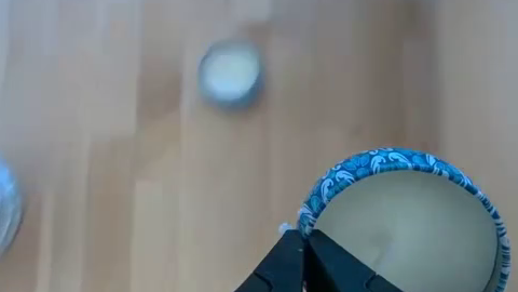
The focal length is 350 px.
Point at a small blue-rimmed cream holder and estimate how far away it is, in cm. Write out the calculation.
Location: (230, 66)
Opposite edges: (198, 74), (262, 74)
Apparent size = 262 − 198 = 64 px
Actual size ≈ 6.3 cm
Distance from the camera = focal length × actual size ÷ apparent size = 350 × 6.3 ÷ 64 = 34.5 cm
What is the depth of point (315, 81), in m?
0.369
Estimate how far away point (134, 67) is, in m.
0.371
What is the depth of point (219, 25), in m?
0.376
